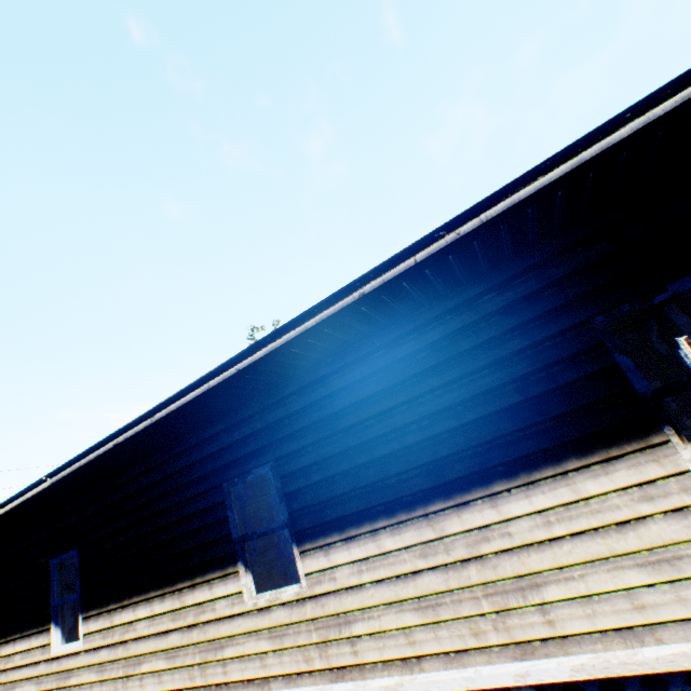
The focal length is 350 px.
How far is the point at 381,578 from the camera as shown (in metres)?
3.75

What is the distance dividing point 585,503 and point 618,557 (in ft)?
1.43

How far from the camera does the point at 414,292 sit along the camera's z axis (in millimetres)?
3625

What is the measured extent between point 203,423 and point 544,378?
4.65 m

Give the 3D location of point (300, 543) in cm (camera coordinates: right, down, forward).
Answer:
(-56, 246, 429)

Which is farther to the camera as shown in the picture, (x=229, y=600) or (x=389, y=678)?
(x=229, y=600)

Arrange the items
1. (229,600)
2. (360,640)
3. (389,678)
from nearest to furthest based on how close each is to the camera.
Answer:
(389,678)
(360,640)
(229,600)

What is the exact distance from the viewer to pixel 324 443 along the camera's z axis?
4.37 metres

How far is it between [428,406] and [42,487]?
18.8ft

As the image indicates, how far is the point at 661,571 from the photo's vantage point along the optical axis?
273cm

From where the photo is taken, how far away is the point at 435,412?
3.77 meters

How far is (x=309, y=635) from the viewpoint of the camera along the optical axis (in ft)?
13.2

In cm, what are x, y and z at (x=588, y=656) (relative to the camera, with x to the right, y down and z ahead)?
(198, 254, 281)

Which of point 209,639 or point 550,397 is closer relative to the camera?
point 550,397

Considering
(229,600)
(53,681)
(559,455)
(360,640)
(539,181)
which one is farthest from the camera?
(53,681)

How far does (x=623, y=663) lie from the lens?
2664mm

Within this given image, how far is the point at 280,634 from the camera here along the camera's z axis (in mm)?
4215

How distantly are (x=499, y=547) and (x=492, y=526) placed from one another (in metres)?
0.19

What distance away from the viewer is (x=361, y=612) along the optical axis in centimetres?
379

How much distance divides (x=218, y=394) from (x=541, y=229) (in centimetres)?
406

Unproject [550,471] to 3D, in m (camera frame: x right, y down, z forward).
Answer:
(1.89, 1.16, 3.19)

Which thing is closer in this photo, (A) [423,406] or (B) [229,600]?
(A) [423,406]

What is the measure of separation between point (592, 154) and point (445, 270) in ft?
4.55
